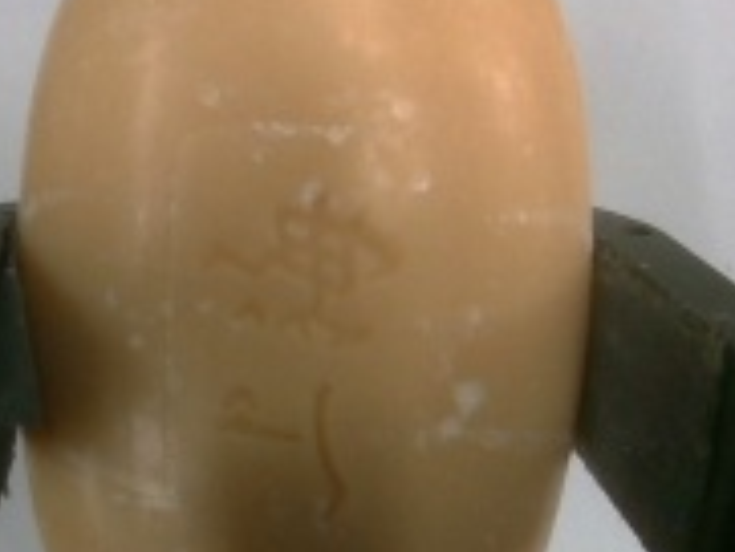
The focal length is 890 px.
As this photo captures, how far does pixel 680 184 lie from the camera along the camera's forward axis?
16.5cm

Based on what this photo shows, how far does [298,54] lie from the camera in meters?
0.07

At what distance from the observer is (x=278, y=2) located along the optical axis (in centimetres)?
7.5

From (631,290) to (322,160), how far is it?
1.31 inches

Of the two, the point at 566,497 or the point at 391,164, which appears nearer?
the point at 391,164

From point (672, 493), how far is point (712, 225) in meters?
0.09

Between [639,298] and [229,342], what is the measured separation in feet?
0.13

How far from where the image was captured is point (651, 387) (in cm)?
8.7

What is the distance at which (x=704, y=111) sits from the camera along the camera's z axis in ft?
0.53

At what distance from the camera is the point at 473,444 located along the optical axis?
0.281 ft

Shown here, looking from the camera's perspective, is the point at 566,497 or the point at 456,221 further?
the point at 566,497

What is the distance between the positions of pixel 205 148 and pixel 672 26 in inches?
4.29

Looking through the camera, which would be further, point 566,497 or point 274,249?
point 566,497

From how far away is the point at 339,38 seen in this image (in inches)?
2.98

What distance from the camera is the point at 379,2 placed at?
7.7 centimetres

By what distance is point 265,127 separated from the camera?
75 mm

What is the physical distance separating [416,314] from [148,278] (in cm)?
2.4

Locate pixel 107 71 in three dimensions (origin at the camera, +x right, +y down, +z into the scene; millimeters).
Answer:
(-23, -19, 76)

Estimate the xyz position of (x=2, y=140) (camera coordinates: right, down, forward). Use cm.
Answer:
(-6.7, -2.5, 15.2)

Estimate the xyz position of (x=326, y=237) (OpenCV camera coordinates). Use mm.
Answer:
(-4, -3, 77)
